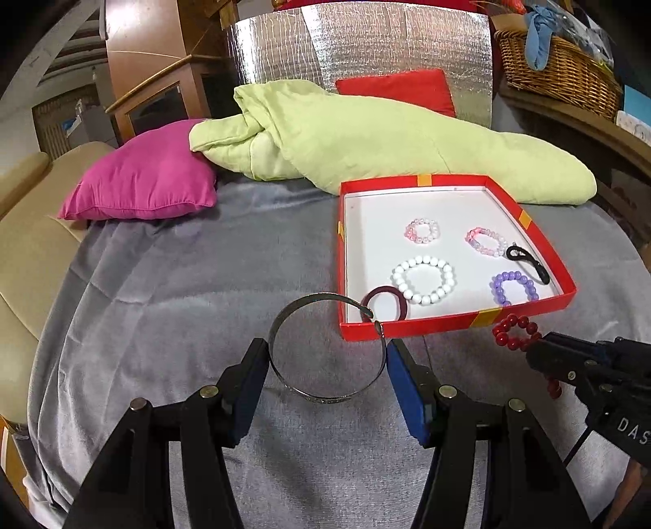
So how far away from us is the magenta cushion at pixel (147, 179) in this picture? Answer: 37.1 centimeters
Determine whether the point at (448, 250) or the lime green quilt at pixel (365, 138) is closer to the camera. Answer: the point at (448, 250)
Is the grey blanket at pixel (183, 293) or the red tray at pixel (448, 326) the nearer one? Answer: the red tray
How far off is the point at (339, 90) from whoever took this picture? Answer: 72.3 centimeters
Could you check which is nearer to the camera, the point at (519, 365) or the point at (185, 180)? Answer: the point at (519, 365)
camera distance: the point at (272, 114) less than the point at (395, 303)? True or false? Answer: false
